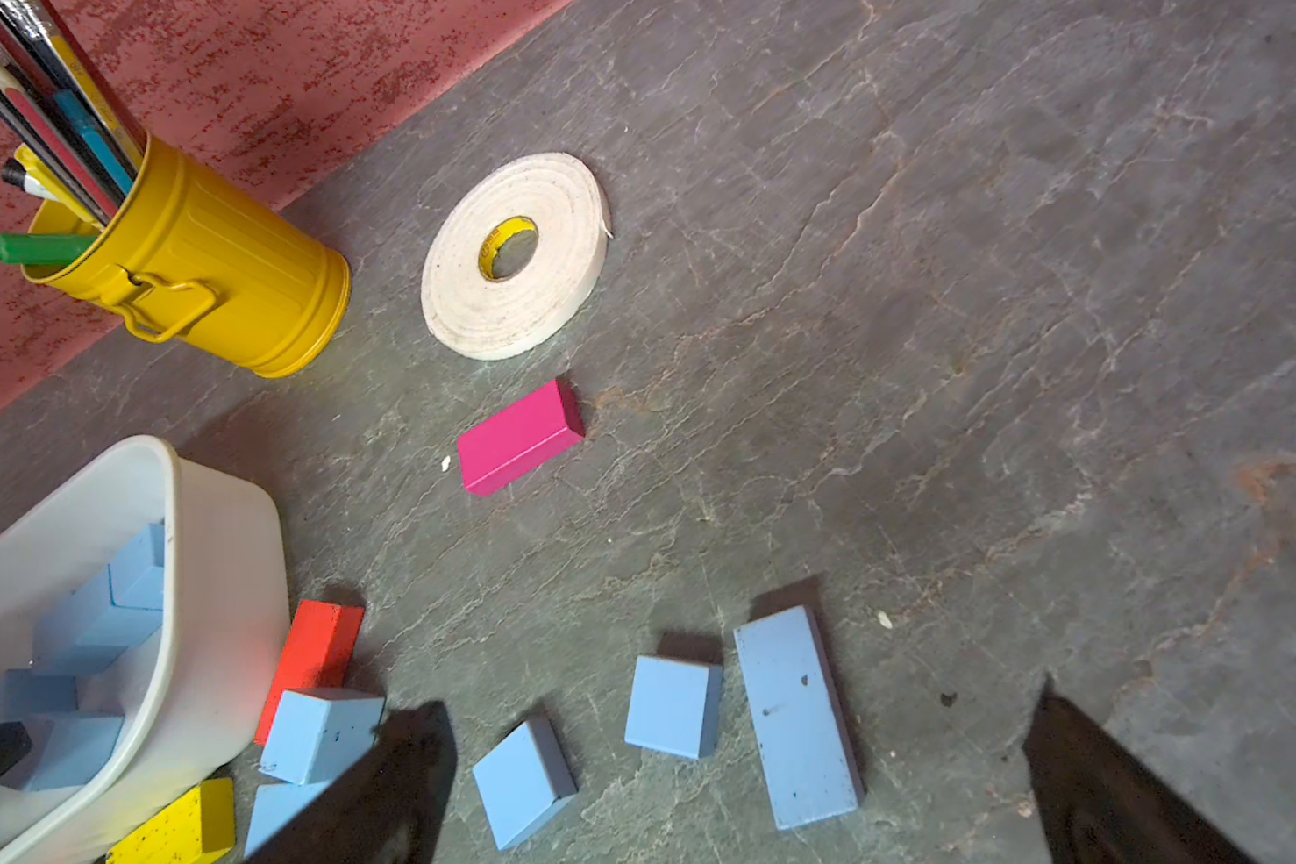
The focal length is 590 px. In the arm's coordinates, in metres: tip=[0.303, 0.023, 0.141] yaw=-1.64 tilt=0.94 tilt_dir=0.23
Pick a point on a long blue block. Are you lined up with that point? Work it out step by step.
Long blue block: pixel (800, 719)
Spot straight below the gripper: (873, 715)
Error right in the picture ~ -0.022 m
Error up in the picture ~ -0.002 m
Picture right, in the arm's axes = (cos(yaw), sin(yaw)) = (cos(-1.64), sin(-1.64)) = (-0.069, -0.998)
Picture up, in the arm's axes = (-sin(yaw), cos(yaw)) = (0.998, -0.069)
Move = error right * picture right + error up * picture up = -0.022 * (-0.069, -0.998) + (-0.002) * (0.998, -0.069) = (0.000, 0.022) m
Goal = tip + move = (0.303, 0.023) + (0.000, 0.022) = (0.303, 0.045) m
Distance to move = sqrt(0.000**2 + 0.022**2) = 0.022 m
Lined up (within 0.02 m)? 0.022 >= 0.02, so no
